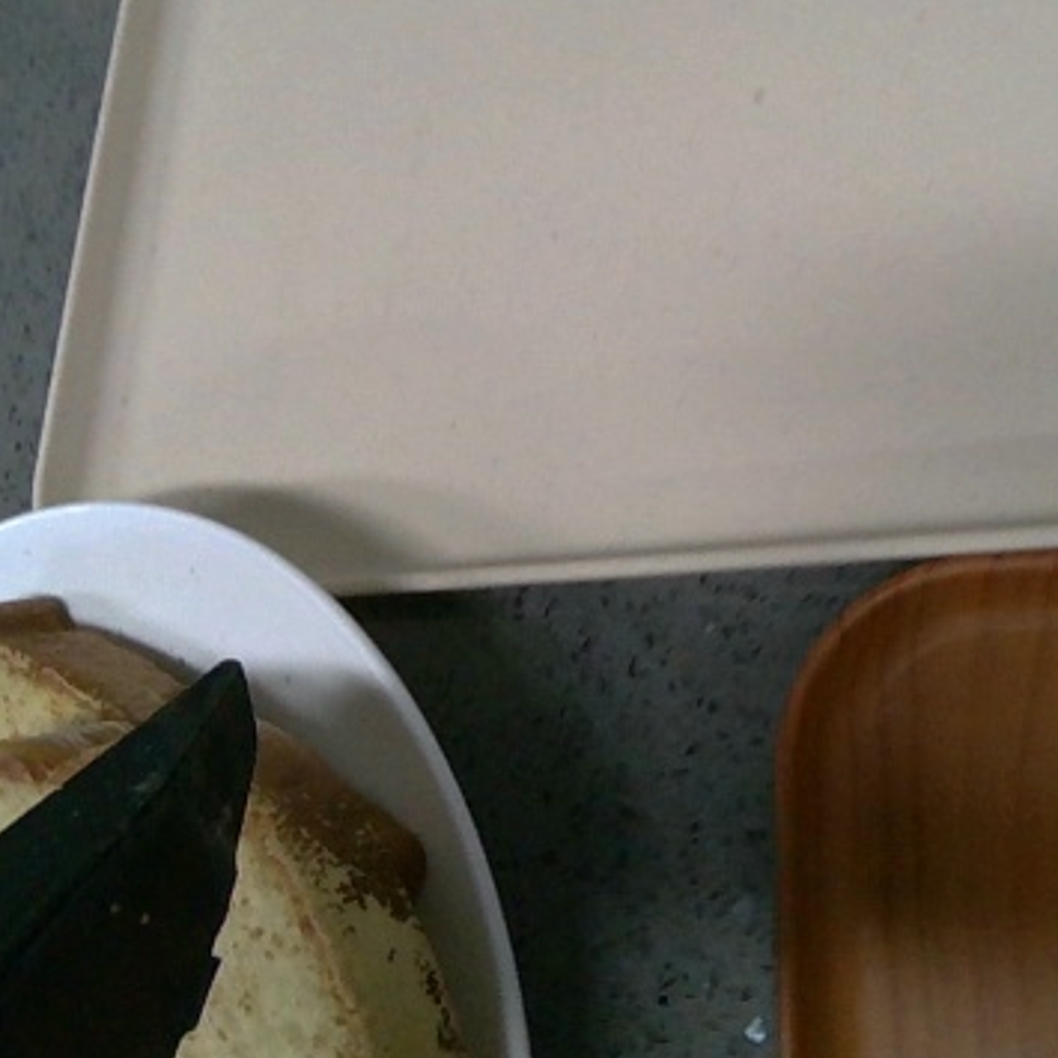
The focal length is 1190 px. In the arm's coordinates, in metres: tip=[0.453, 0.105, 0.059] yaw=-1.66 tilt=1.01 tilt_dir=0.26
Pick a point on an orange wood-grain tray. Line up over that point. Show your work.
Orange wood-grain tray: pixel (1029, 934)
Spot straight below the gripper: (970, 792)
Offset right in the picture ≈ 0.007 m
Offset up in the picture ≈ -0.019 m
Picture right, in the arm's axes = (cos(yaw), sin(yaw)) = (cos(-1.66), sin(-1.66)) = (-0.089, -0.996)
Picture up, in the arm's axes = (-sin(yaw), cos(yaw)) = (0.996, -0.089)
Move = offset right * picture right + offset up * picture up = 0.007 * (-0.089, -0.996) + (-0.019) * (0.996, -0.089) = (-0.020, -0.005) m
Goal = tip + move = (0.453, 0.105) + (-0.020, -0.005) = (0.433, 0.100) m
Length of the move = sqrt((-0.020)^2 + (-0.005)^2) = 0.021 m
Lined up to begin with (within 0.02 m)? 0.021 >= 0.02, so no
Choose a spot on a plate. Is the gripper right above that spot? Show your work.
Plate: pixel (162, 576)
Spot straight below the gripper: (970, 792)
Offset right in the picture ≈ -0.138 m
Offset up in the picture ≈ 0.041 m
Picture right, in the arm's axes = (cos(yaw), sin(yaw)) = (cos(-1.66), sin(-1.66)) = (-0.089, -0.996)
Picture up, in the arm's axes = (-sin(yaw), cos(yaw)) = (0.996, -0.089)
Move = offset right * picture right + offset up * picture up = -0.138 * (-0.089, -0.996) + 0.041 * (0.996, -0.089) = (0.053, 0.134) m
Goal = tip + move = (0.453, 0.105) + (0.053, 0.134) = (0.506, 0.239) m
Length of the move = sqrt(0.053^2 + 0.134^2) = 0.144 m
Lined up (within 0.02 m)? 0.144 >= 0.02, so no
